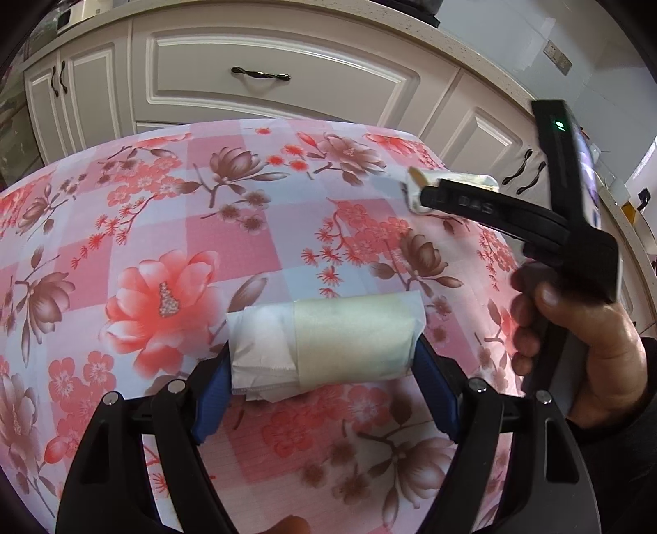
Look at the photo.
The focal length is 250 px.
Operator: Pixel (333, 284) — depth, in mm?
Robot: 159
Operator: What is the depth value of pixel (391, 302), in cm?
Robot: 11.2
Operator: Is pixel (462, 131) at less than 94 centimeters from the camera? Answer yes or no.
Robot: Yes.
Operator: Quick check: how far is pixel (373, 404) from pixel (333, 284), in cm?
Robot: 7.7
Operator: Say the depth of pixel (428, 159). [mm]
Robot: 315
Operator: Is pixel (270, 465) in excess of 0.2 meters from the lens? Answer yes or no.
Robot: No.
